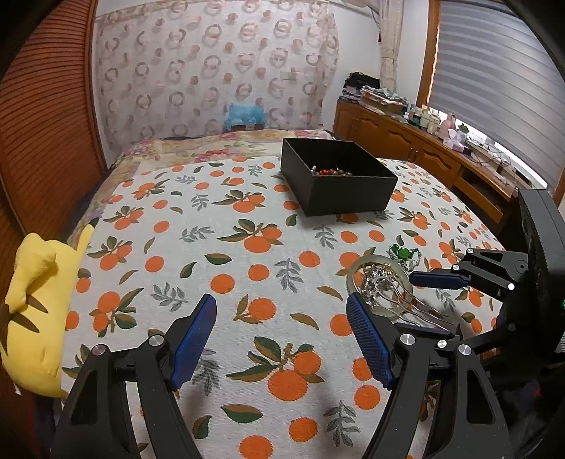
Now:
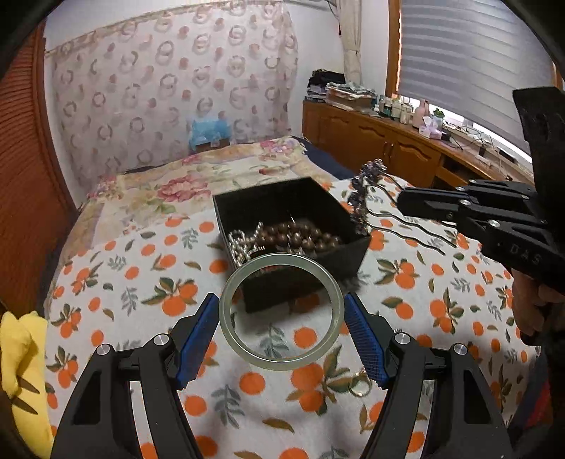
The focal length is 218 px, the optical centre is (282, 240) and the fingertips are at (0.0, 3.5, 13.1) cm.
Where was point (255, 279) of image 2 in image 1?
[326, 180]
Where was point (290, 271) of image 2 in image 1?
[345, 185]
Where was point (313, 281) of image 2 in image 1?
[356, 203]
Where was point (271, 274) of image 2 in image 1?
[335, 182]
